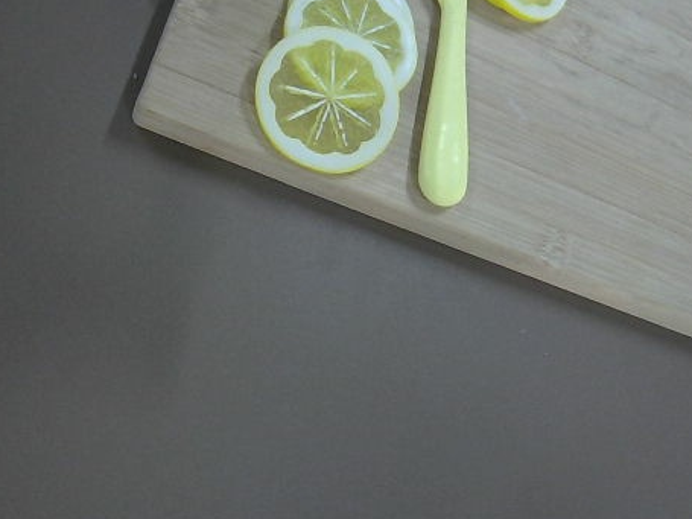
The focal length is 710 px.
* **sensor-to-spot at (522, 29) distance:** 13 inches.
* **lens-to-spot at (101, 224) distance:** 10 inches.
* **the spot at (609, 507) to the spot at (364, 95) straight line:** 8 inches.
